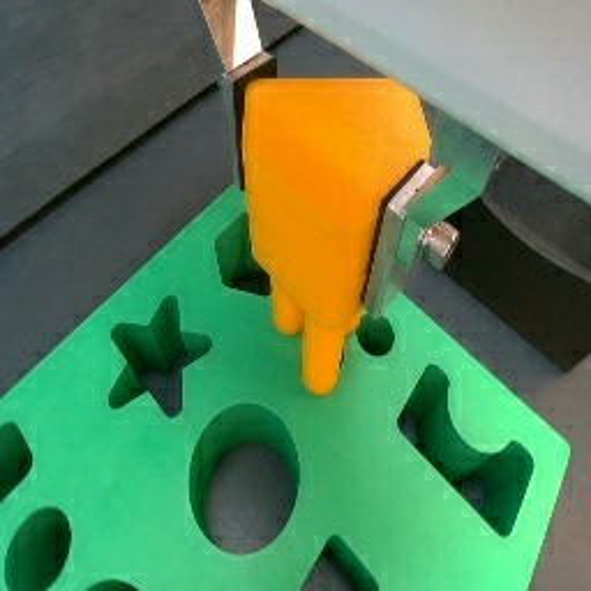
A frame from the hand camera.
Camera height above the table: 23 cm
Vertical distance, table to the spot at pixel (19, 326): 0 cm
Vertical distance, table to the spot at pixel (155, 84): 2 cm
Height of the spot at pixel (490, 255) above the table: 3 cm
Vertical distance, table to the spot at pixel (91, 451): 5 cm
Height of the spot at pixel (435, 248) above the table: 14 cm
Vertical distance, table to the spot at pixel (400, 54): 19 cm
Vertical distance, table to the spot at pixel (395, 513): 5 cm
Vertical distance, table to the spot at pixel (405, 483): 5 cm
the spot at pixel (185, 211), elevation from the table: 0 cm
